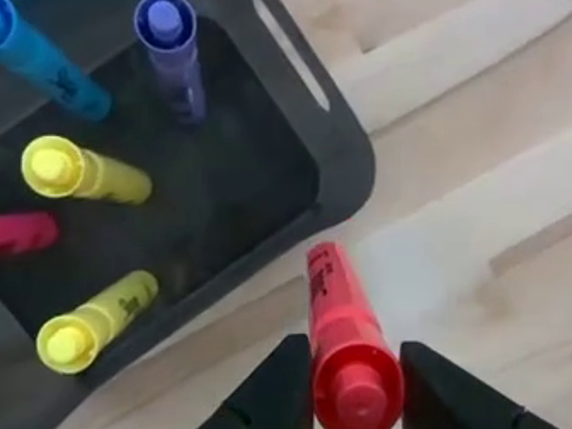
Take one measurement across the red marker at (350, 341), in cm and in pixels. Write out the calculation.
True size ≈ 1.5 cm
Edges: (310, 343), (385, 340)
Size in the image = sqrt((385 - 310)^2 + (343 - 340)^2) = 75 px
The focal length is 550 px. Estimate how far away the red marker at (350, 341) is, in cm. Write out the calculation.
Distance = focal length * true size / size in the image = 550 * 1.5 / 75 = 11.0 cm
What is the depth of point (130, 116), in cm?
28.3
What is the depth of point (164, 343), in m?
0.295
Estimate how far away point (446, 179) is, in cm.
30.7
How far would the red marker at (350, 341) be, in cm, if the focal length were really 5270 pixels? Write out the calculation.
Distance = focal length * true size / size in the image = 5270 * 1.5 / 75 = 105.4 cm
